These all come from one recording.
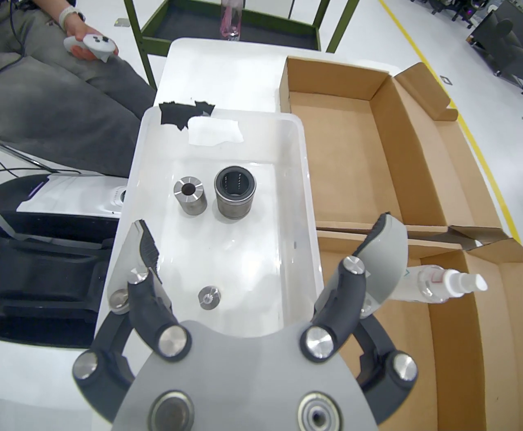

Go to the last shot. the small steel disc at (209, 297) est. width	2.3cm
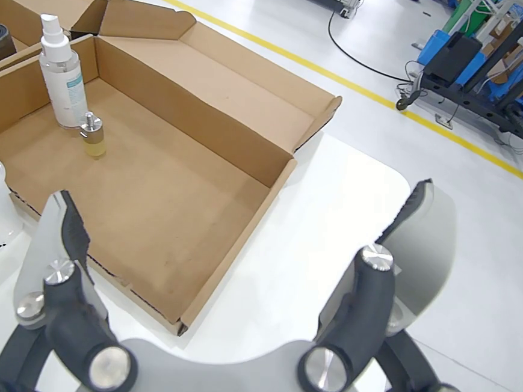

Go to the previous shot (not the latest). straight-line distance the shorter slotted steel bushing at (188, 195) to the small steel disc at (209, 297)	12.6cm
